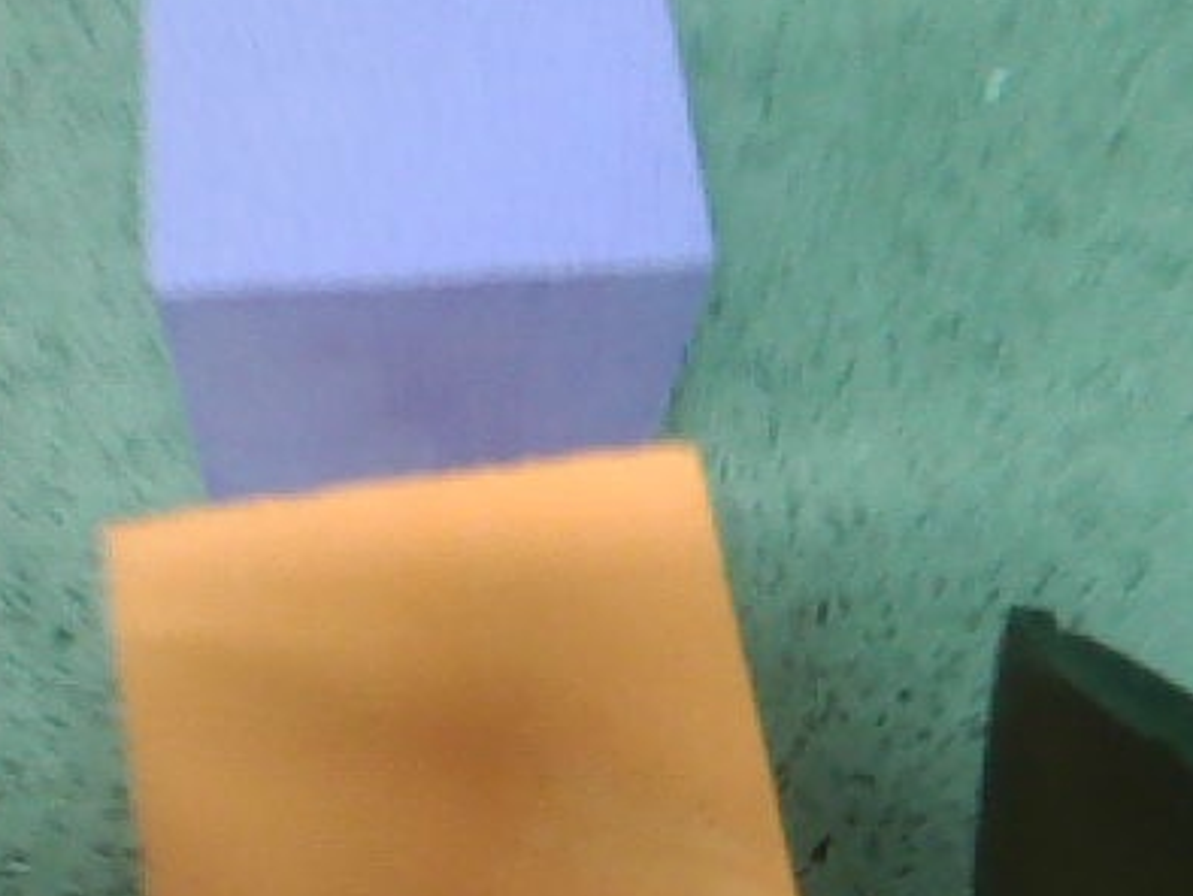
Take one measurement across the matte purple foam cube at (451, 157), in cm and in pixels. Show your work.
Physical size ≈ 6.0 cm
Edges: (145, 173), (695, 145)
Size in pixels = √((695 − 145)² + (173 − 145)²) = 551 px
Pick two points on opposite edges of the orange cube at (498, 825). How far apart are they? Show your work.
Physical size ≈ 5.6 cm
Edges: (146, 872), (773, 790)
Size in pixels = √((773 − 146)² + (872 − 790)²) = 632 px
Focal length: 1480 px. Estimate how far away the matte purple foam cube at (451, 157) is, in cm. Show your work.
Distance from the camera = focal length × physical size ÷ size in pixels = 1480 × 6.0 ÷ 551 = 16.1 cm
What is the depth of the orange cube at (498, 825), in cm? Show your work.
Distance from the camera = focal length × physical size ÷ size in pixels = 1480 × 5.6 ÷ 632 = 13.1 cm
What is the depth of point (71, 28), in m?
0.246
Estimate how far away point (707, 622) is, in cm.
14.0
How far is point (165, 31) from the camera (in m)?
0.169
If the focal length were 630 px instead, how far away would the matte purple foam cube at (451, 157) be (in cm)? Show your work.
Distance from the camera = focal length × physical size ÷ size in pixels = 630 × 6.0 ÷ 551 = 6.9 cm
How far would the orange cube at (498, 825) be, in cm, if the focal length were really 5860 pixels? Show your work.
Distance from the camera = focal length × physical size ÷ size in pixels = 5860 × 5.6 ÷ 632 = 51.9 cm
